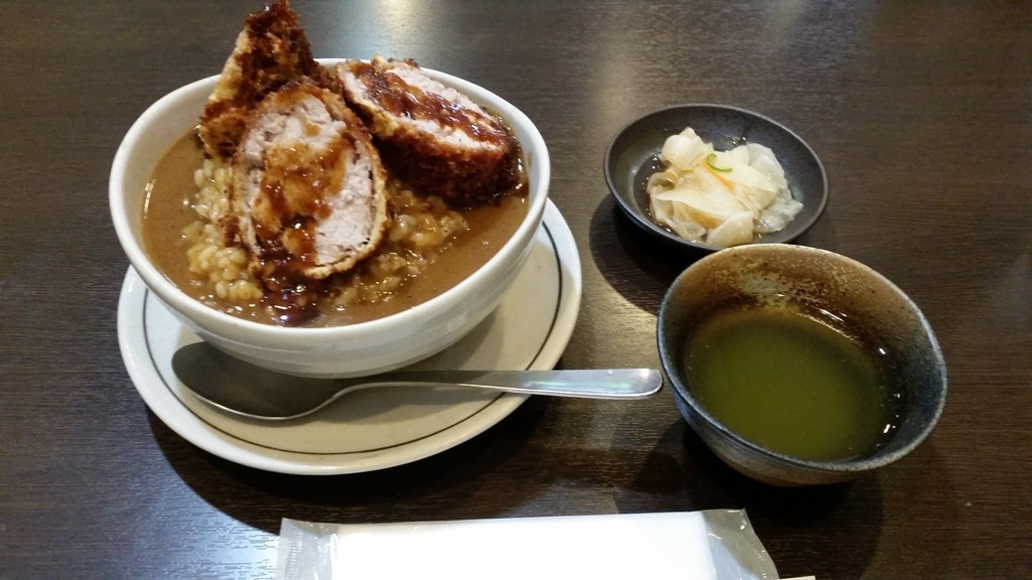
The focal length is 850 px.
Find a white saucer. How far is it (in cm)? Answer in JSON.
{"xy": [372, 409], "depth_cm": 30.4}
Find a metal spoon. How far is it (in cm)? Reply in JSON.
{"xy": [320, 392], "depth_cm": 30.0}
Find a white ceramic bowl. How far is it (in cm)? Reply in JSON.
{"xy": [332, 340], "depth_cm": 26.3}
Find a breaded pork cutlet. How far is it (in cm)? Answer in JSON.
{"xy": [307, 185], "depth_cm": 30.9}
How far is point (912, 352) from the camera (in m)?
0.31
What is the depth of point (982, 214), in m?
0.43
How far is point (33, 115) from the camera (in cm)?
45.9
